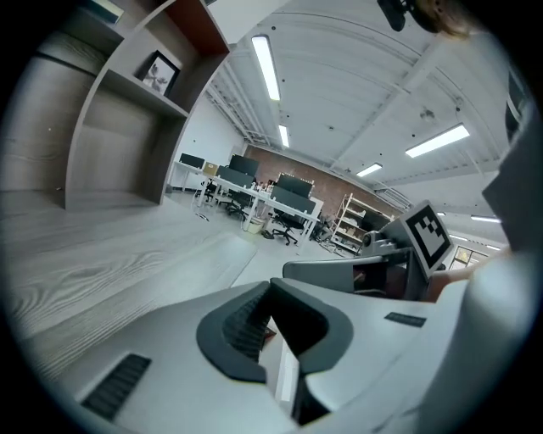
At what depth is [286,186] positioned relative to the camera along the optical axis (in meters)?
2.296

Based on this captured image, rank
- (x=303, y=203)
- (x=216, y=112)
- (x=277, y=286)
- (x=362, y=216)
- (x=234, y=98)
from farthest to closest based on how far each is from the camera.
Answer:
(x=362, y=216) > (x=216, y=112) > (x=234, y=98) > (x=303, y=203) > (x=277, y=286)

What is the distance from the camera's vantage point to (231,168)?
8.083 feet

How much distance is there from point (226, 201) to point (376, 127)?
4.054 metres

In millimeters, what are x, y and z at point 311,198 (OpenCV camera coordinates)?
(760, -280, 2263)

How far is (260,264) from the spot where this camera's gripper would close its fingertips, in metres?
1.555

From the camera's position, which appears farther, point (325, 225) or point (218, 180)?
point (325, 225)

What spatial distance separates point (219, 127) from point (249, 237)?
11.450 feet

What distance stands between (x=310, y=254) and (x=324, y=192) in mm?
2790

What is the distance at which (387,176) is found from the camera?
3.278 metres

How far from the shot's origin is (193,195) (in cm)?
322.3

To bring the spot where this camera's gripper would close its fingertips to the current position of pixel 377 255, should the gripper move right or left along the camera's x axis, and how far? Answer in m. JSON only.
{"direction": "right", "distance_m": 0.090}

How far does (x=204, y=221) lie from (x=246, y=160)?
7.666 ft

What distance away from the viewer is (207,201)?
328.8 cm

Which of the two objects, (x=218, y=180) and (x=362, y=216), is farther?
(x=362, y=216)

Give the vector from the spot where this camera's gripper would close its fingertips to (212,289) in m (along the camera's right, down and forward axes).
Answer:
(-0.087, 0.050, 0.042)

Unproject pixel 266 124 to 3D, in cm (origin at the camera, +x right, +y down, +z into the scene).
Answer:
(-9.9, -274.1, 343.2)

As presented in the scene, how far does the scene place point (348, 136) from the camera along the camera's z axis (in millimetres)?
2546

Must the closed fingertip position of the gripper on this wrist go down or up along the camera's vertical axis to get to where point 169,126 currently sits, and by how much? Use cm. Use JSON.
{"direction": "up", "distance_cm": 32.2}

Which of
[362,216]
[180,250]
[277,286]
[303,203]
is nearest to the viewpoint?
[277,286]

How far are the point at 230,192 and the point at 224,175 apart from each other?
64.8cm

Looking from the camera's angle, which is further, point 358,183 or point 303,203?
point 358,183

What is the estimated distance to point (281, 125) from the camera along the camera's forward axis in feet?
9.187

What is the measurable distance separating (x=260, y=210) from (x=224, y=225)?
772mm

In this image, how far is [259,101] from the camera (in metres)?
2.452

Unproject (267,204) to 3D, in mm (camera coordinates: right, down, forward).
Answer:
(-45, -174, 2360)

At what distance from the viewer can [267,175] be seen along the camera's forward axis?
15.509ft
